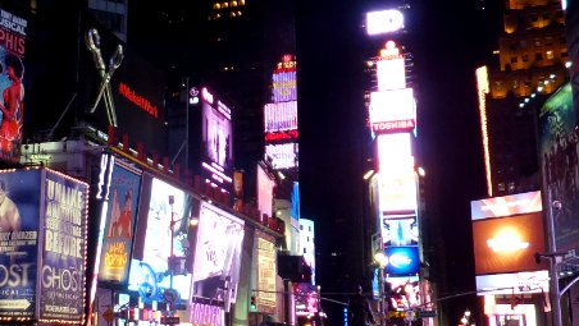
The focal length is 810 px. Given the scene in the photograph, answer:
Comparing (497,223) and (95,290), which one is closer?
(95,290)

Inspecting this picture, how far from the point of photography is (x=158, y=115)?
73.1m

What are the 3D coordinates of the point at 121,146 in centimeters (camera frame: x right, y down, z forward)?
(-1189, -117, 5629)

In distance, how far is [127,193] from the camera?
5591 cm

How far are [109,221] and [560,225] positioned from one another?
122 feet

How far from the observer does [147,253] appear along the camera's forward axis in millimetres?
59809

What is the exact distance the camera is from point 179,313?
223 feet

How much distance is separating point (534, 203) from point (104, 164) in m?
43.5

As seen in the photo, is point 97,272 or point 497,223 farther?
point 497,223

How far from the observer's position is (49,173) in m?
44.9

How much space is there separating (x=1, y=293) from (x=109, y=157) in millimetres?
13715

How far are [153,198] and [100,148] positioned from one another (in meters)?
7.18

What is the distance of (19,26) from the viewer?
48.4 meters

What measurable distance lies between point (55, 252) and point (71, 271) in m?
2.04

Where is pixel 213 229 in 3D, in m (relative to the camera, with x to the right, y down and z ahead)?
(-6.93, 5.97, 72.77)

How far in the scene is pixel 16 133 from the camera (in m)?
48.8

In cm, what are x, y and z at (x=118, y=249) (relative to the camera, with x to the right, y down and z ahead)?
(-1183, 603, 5521)

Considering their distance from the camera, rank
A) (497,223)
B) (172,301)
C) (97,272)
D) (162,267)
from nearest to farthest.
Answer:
1. (172,301)
2. (97,272)
3. (162,267)
4. (497,223)

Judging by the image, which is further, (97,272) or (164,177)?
(164,177)

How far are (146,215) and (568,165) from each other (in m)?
34.0

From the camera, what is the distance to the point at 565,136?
68.9 metres

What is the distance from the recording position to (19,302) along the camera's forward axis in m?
42.8

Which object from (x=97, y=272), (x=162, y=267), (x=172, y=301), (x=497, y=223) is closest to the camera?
(x=172, y=301)
